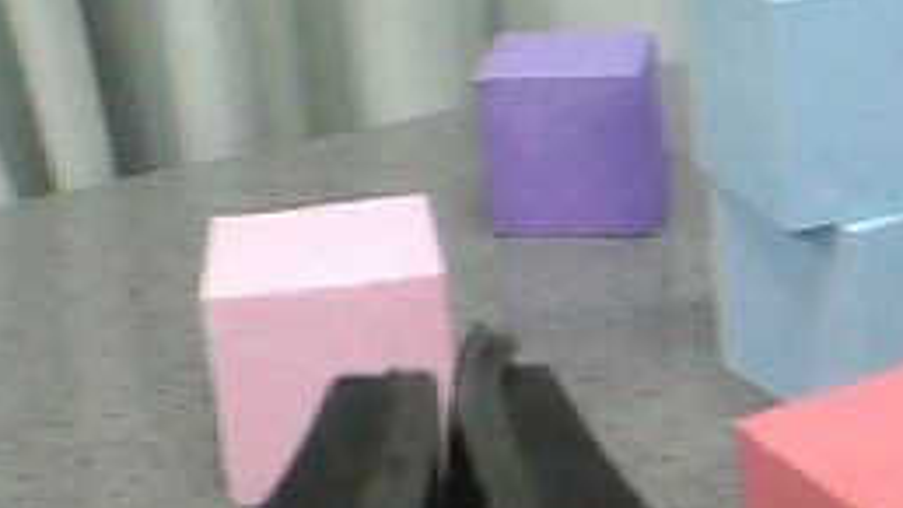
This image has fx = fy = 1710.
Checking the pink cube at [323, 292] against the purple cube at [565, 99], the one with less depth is the pink cube.
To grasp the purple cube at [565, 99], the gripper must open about 6 centimetres.
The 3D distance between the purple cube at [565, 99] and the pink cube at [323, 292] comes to 18 centimetres.
